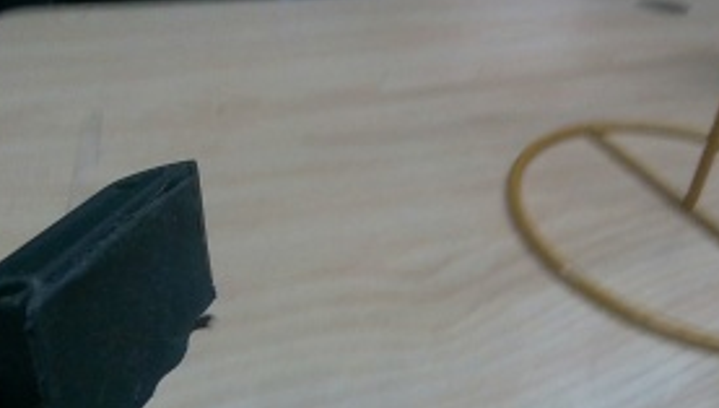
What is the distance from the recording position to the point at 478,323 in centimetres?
19.0

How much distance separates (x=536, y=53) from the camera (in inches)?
15.41

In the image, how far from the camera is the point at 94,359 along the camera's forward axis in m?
0.07

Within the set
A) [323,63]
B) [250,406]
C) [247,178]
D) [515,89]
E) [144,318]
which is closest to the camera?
[144,318]

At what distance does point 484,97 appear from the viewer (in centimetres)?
33.3

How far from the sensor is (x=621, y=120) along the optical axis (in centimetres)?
30.6

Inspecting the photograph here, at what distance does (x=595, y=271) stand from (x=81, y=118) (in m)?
0.27

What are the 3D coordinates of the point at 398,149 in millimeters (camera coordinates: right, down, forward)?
(20, -28, 283)

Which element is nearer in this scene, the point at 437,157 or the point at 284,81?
the point at 437,157

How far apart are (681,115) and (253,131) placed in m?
0.25

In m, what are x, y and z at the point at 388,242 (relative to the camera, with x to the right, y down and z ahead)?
(0.012, 0.015, 0.225)

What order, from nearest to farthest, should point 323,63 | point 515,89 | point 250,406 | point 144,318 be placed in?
point 144,318, point 250,406, point 515,89, point 323,63

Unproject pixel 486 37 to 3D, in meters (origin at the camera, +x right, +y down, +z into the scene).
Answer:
(0.098, -0.127, 0.417)

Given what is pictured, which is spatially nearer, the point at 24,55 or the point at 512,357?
the point at 512,357

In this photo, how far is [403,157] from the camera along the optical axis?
27.8cm

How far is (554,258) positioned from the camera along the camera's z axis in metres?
0.21

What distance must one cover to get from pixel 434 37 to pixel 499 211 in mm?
218

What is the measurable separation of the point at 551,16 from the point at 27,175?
397mm

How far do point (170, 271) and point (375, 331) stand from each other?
0.12 meters

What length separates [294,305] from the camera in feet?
0.66

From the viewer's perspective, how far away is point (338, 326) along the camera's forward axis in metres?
0.19

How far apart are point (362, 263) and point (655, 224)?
4.99 inches

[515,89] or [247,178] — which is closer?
[247,178]
